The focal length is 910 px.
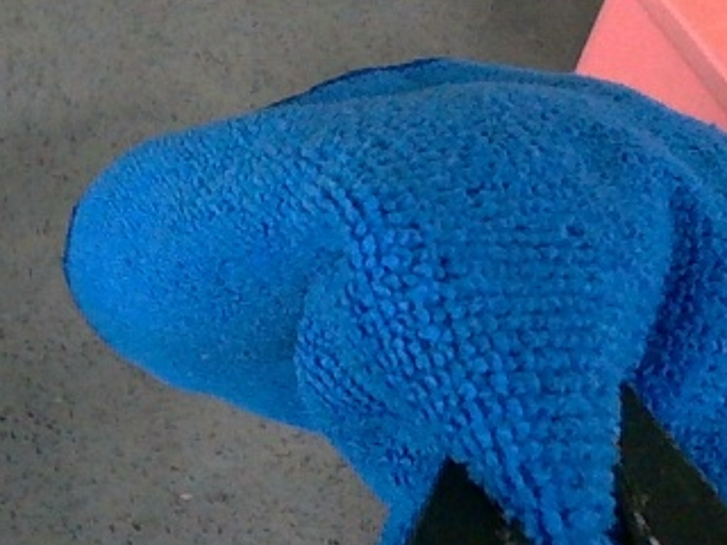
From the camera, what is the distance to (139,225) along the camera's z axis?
129 millimetres

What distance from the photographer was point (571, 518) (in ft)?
0.240

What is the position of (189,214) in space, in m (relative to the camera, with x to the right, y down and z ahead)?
(-0.022, -0.008, 0.121)

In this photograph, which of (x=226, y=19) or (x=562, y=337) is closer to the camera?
(x=562, y=337)

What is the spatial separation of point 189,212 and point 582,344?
6.0cm

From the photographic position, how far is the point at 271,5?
50.7cm

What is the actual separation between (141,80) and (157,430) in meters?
0.184

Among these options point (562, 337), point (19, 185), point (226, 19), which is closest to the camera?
point (562, 337)

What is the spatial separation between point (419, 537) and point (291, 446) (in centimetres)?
32.4

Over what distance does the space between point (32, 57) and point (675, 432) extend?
1.421 feet

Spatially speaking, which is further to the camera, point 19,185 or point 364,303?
point 19,185

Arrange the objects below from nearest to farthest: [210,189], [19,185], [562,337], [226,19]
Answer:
[562,337], [210,189], [19,185], [226,19]

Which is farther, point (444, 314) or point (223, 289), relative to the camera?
point (223, 289)

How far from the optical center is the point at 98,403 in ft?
1.263

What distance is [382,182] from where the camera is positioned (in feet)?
0.315

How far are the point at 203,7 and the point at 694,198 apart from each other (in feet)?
1.409

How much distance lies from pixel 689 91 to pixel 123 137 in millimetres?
272

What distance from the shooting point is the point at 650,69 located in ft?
1.421

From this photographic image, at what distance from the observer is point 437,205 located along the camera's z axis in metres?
0.092

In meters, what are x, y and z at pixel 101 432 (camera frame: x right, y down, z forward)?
(-0.104, 0.063, 0.380)

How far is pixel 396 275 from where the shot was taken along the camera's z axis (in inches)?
3.48

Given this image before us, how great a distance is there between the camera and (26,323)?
396 mm

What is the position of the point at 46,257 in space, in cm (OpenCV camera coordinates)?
(-13.7, -0.7, 41.2)
